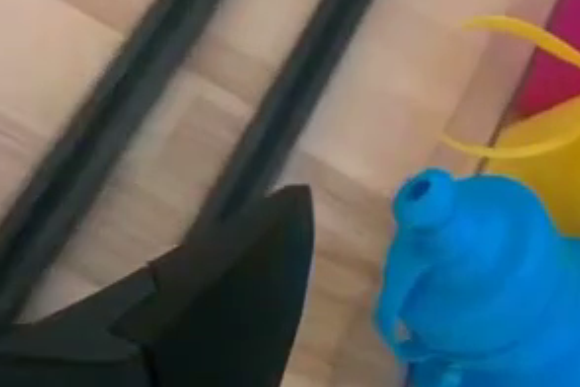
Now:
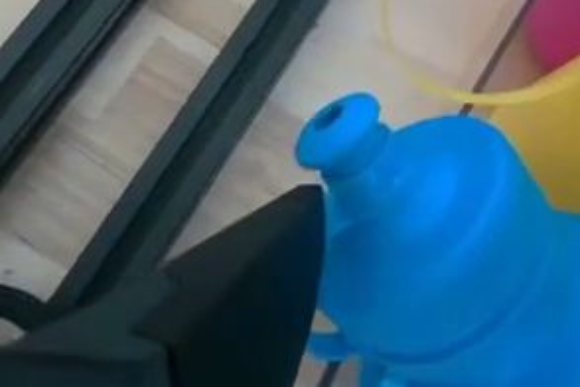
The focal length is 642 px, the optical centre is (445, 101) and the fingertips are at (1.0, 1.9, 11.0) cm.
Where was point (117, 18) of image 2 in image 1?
[165, 82]
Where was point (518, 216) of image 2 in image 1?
[546, 253]
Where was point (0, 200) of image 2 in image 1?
[71, 246]
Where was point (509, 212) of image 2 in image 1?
[541, 251]
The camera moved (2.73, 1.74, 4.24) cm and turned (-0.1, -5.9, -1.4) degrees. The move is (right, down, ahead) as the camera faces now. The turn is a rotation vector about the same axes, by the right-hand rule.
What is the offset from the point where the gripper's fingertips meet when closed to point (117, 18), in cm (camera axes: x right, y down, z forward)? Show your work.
Same point in image 1: (165, 82)
Lens distortion: small
Corrected for the turn = (165, 82) rotated by (0.1, 5.9, 1.4) degrees = (241, 76)
Disparity in x = 241 - 117 = 124 px
Pixels from centre = 241 - 445 = -204 px
Depth = (focal length * move right - pixels from centre * move ahead) / disparity = (642 * 2.73 - (-204) * 4.24) / 124 = (1752.66 - (-864.96)) / 124 = 2617.62 / 124 = 21.1 cm
Right of the camera = (x - centre x) * depth / focal length = (117 - 445) * 21.1 / 642 = -10.8 cm
Down from the camera = (y - centre y) * depth / focal length = (18 - 101) * 21.1 / 642 = -2.7 cm
Offset = (right, down, depth) - fingertips = (-10.8, -2.7, 21.1) - (1.0, 1.9, 11.0) = (-11.8, -4.6, 10.1) cm
Between the fingers? no
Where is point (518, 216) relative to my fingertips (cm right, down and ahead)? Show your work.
Same point in image 1: (546, 253)
Lens distortion: small
Corrected for the turn = (546, 253) rotated by (0.1, 5.9, 1.4) degrees = (611, 258)
Disparity in x = 611 - 518 = 93 px
Pixels from centre = 611 - 445 = 166 px
Depth = (focal length * move right - pixels from centre * move ahead) / disparity = (642 * 2.73 - 166 * 4.24) / 93 = (1752.66 - 703.84) / 93 = 1048.82 / 93 = 11.3 cm
Right of the camera = (x - centre x) * depth / focal length = (518 - 445) * 11.3 / 642 = 1.3 cm
Down from the camera = (y - centre y) * depth / focal length = (216 - 101) * 11.3 / 642 = 2.0 cm
Offset = (right, down, depth) - fingertips = (1.3, 2.0, 11.3) - (1.0, 1.9, 11.0) = (0.3, 0.1, 0.3) cm
Between the fingers? yes
